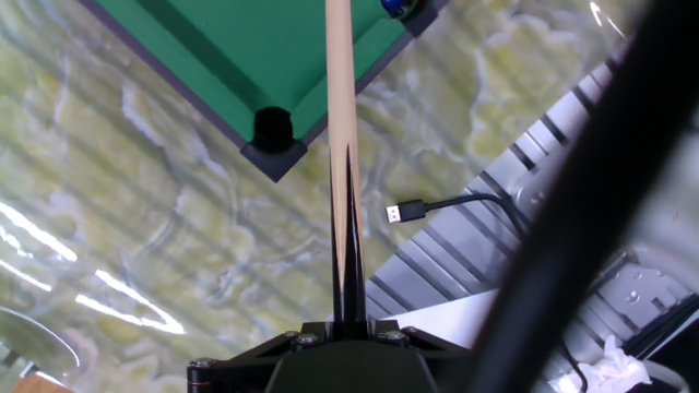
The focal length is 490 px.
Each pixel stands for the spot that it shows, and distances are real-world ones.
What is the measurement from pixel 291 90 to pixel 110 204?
21.4 centimetres

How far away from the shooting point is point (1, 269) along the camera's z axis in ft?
1.563

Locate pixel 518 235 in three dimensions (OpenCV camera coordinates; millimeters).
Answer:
(177, 34, 531)

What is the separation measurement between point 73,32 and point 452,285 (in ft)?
1.432

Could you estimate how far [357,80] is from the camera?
38.3cm

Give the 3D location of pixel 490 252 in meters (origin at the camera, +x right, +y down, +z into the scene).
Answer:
(0.149, 0.053, 0.536)

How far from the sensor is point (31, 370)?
49.1 centimetres

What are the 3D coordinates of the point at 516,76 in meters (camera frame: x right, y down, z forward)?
(0.154, -0.120, 0.469)

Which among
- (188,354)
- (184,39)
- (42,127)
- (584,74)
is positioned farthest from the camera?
(188,354)

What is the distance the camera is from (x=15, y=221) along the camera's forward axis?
0.462m

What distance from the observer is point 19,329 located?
0.485 m

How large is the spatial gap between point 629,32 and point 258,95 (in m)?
0.351

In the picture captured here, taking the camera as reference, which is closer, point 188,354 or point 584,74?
point 584,74

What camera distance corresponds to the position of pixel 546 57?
18.31 inches

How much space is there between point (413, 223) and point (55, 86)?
0.352 meters

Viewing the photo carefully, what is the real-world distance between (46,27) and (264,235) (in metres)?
0.259

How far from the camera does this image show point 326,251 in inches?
20.16

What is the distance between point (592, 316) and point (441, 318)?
0.226 metres

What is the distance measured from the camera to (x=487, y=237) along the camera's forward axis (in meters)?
0.529

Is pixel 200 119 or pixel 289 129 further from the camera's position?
pixel 200 119

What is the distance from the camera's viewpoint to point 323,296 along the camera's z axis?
1.741 ft

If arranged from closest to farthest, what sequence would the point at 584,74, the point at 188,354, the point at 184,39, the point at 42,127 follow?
the point at 184,39
the point at 42,127
the point at 584,74
the point at 188,354

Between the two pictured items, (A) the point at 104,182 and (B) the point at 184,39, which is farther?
(A) the point at 104,182
